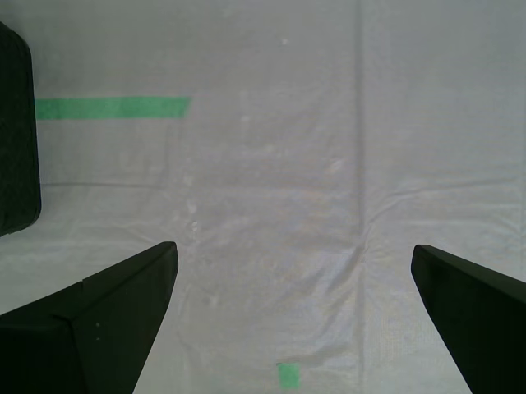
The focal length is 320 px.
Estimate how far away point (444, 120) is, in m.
0.312
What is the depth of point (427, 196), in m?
0.315
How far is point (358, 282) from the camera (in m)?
0.315
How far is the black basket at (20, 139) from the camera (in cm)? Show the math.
Real size ~ 16.4 cm
Edge pixels: (20, 38), (20, 230)
Size in the image = 230 - 38 = 192 px
Depth = focal length * real size / size in the image = 320 * 16.4 / 192 = 27.3 cm
